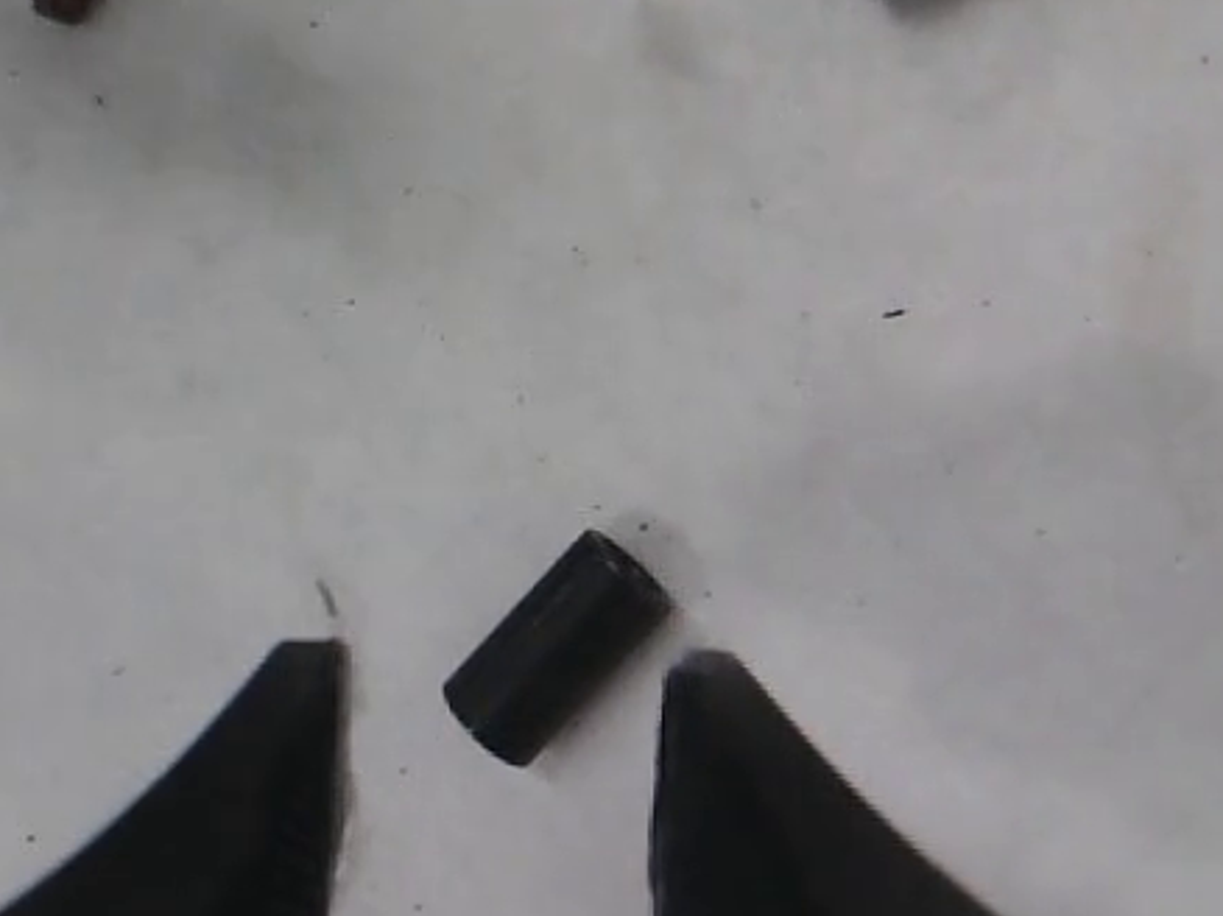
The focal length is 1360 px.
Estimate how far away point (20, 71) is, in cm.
25.3
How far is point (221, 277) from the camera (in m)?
0.237
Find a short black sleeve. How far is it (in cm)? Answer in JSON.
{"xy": [559, 646], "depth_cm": 20.1}
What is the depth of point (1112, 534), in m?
0.192
